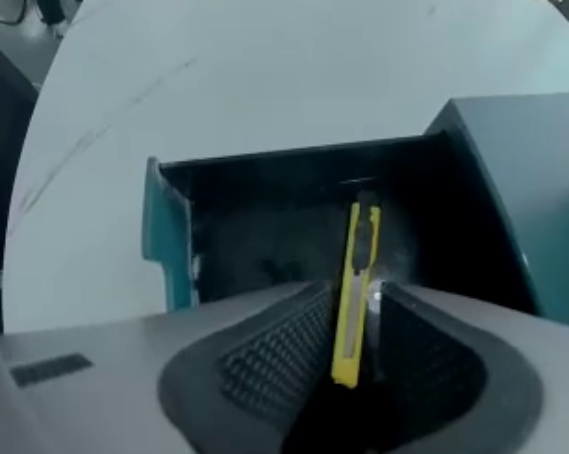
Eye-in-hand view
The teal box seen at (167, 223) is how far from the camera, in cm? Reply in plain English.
The teal box seen at (167, 223) appears at a camera distance of 13.1 cm.
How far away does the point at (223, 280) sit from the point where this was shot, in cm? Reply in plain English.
From where the picture was taken, the point at (223, 280) is about 15.0 cm away.
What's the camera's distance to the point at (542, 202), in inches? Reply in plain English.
In this image, the depth of the point at (542, 202) is roughly 3.6 in.
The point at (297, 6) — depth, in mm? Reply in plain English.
Looking through the camera, the point at (297, 6) is about 210 mm away.
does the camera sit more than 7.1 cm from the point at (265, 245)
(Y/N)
Y
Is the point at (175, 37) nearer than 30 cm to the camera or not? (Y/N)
Y
